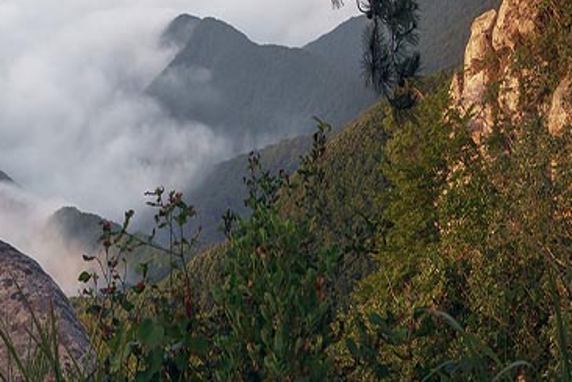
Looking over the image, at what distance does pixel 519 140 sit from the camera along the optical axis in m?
23.8

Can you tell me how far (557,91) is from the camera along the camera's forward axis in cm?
2830

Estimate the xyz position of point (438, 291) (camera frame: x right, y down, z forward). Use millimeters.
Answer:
(4379, 2899, 26579)

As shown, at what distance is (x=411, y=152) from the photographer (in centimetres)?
3885

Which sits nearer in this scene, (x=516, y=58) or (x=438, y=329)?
(x=438, y=329)

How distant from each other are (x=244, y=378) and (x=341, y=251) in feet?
2.13

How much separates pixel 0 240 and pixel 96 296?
3588mm

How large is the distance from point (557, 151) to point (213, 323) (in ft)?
64.0

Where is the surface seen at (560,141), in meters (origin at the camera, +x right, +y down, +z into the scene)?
(6.53, -1.17, 22.07)

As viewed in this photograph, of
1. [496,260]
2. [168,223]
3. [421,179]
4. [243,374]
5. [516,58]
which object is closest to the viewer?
[243,374]

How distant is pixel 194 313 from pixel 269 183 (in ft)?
2.98

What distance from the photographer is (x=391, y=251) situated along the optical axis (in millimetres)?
37222

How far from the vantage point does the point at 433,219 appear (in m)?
36.5

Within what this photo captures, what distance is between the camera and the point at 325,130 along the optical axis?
4443 mm

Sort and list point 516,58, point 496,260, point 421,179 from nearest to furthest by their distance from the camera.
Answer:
point 496,260 < point 516,58 < point 421,179

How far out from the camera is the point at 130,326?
10.5 feet

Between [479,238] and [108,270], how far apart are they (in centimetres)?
2482

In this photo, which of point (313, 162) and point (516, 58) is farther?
point (516, 58)

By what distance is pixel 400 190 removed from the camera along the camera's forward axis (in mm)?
37460

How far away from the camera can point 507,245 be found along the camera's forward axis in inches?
970

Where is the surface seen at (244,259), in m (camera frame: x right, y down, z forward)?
(-0.15, 0.24, 3.23)

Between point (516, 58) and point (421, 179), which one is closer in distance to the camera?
point (516, 58)

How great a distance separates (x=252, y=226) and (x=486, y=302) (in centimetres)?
2096
